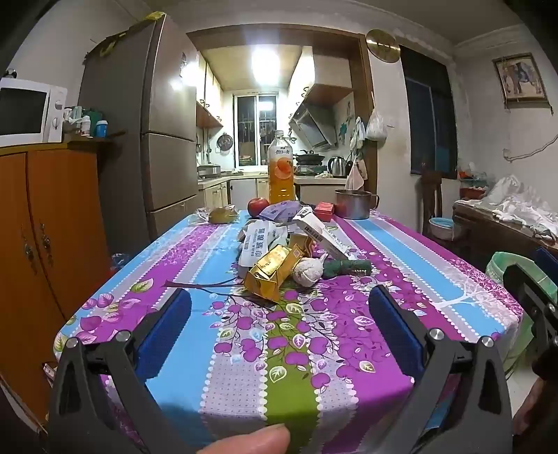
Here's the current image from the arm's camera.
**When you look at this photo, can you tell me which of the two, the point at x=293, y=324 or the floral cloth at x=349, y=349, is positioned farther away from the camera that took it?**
The point at x=293, y=324

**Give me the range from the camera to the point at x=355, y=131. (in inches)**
58.6 in

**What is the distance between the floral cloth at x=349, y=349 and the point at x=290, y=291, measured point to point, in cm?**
11.8 cm

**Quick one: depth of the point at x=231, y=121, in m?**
3.161 m

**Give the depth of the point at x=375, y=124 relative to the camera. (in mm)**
1310 mm

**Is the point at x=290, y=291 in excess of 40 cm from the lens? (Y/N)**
N

